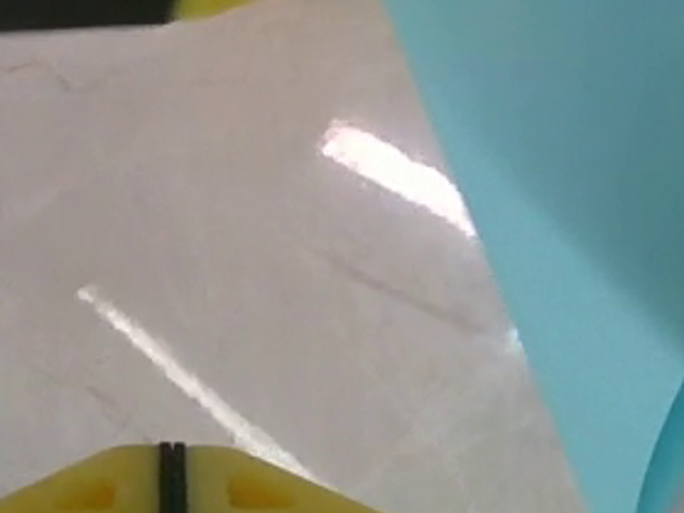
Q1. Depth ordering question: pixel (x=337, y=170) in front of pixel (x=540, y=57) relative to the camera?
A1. no

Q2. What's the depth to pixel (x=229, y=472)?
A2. approximately 3.4 inches

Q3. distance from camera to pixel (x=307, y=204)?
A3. approximately 6.3 inches

